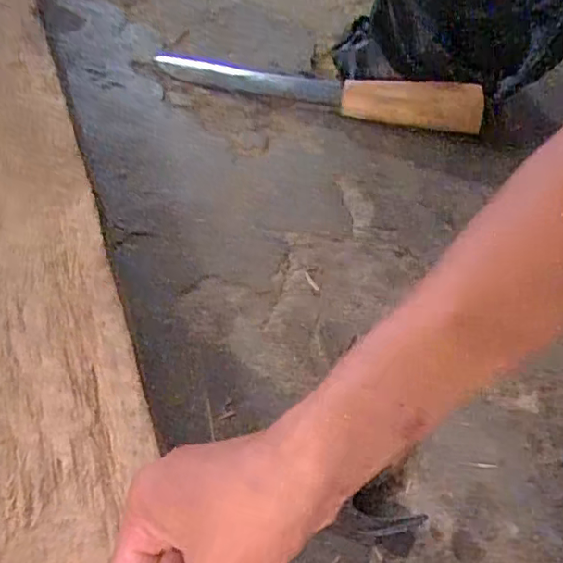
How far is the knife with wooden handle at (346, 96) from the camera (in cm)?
56.3
